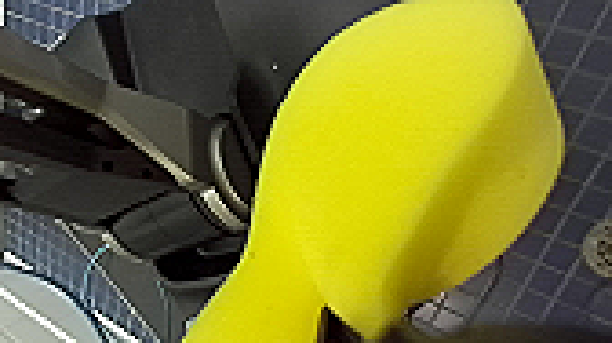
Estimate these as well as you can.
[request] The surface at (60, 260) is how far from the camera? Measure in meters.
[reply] 1.007
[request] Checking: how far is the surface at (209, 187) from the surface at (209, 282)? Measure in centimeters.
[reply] 15.5
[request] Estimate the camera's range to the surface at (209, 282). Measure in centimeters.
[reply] 38.7
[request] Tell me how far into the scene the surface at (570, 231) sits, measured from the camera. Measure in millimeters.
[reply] 523
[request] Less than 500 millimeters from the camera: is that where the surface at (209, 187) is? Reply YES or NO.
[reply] YES
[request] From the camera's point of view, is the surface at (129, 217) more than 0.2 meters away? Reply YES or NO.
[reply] YES
